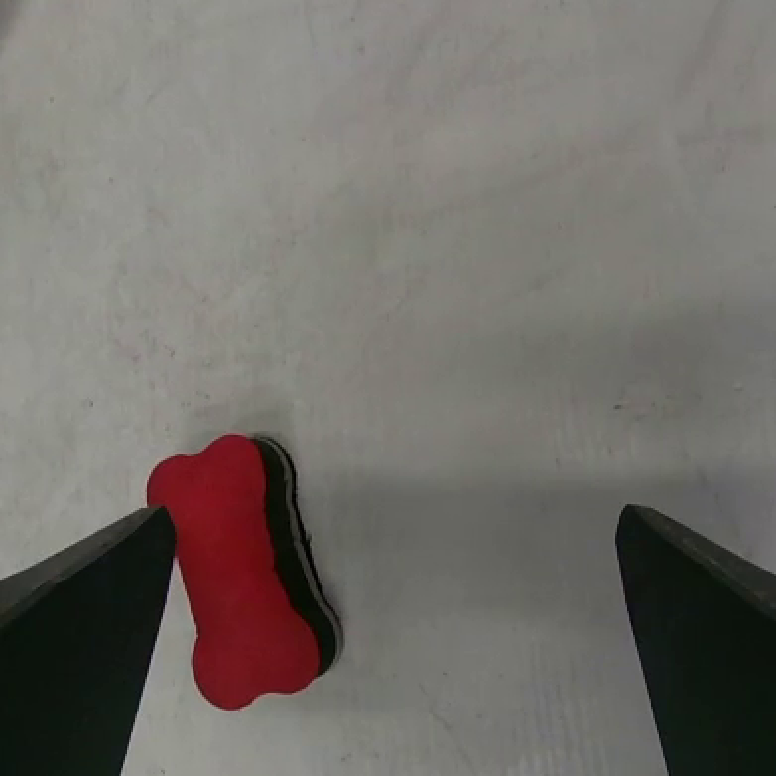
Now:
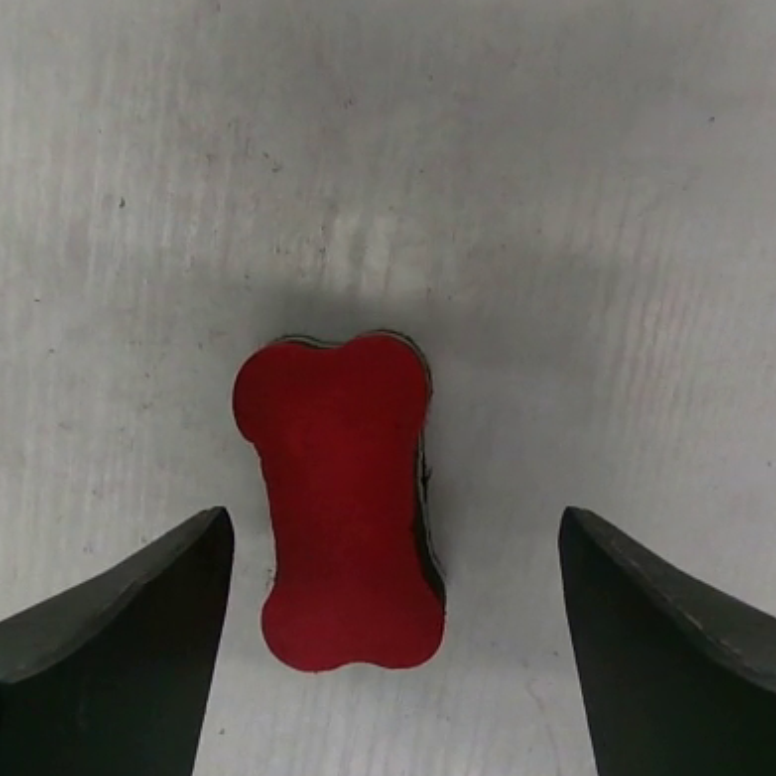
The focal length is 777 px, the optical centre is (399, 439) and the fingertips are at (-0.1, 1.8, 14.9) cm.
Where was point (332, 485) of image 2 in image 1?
[217, 549]
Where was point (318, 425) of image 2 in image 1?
[198, 507]
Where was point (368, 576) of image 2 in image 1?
[255, 616]
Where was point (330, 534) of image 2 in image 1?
[223, 588]
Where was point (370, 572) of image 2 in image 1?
[255, 613]
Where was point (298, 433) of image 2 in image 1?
[187, 516]
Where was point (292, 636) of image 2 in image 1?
[215, 680]
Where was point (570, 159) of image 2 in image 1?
[344, 288]
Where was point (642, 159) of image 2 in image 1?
[389, 272]
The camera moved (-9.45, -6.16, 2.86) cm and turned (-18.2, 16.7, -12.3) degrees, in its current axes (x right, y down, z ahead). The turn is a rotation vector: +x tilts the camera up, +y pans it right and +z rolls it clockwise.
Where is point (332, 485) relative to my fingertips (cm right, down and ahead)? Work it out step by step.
Same point in image 1: (217, 549)
Lens distortion: small
Corrected for the turn = (217, 549) rotated by (18.2, -16.7, 12.3) degrees = (-47, 223)
Parallax in x = -47 - 332 = -379 px
Pixels from centre = -47 - 399 = -446 px
Depth = (focal length * move right - pixels from centre * move ahead) / parallax = (777 * (-9.45) - (-446) * 2.86) / (-379) = (-7342.65 - (-1275.56)) / (-379) = -6067.09 / (-379) = 16.0 cm
Right of the camera = (x - centre x) * depth / focal length = (332 - 399) * 16.0 / 777 = -1.4 cm
Down from the camera = (y - centre y) * depth / focal length = (485 - 439) * 16.0 / 777 = 0.9 cm
Offset = (right, down, depth) - fingertips = (-1.4, 0.9, 16.0) - (-0.1, 1.8, 14.9) = (-1.3, -0.9, 1.1) cm
Would the fingertips close on that exact spot? maybe
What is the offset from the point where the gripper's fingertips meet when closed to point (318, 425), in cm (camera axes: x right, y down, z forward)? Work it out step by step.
Same point in image 1: (198, 507)
Lens distortion: small
Corrected for the turn = (198, 507) rotated by (18.2, -16.7, 12.3) degrees = (-67, 168)
Parallax in x = -67 - 318 = -385 px
Pixels from centre = -67 - 399 = -466 px
Depth = (focal length * move right - pixels from centre * move ahead) / parallax = (777 * (-9.45) - (-466) * 2.86) / (-385) = (-7342.65 - (-1332.76)) / (-385) = -6009.89 / (-385) = 15.6 cm
Right of the camera = (x - centre x) * depth / focal length = (318 - 399) * 15.6 / 777 = -1.6 cm
Down from the camera = (y - centre y) * depth / focal length = (425 - 439) * 15.6 / 777 = -0.3 cm
Offset = (right, down, depth) - fingertips = (-1.6, -0.3, 15.6) - (-0.1, 1.8, 14.9) = (-1.5, -2.1, 0.7) cm
Would the fingertips close on that exact spot? no
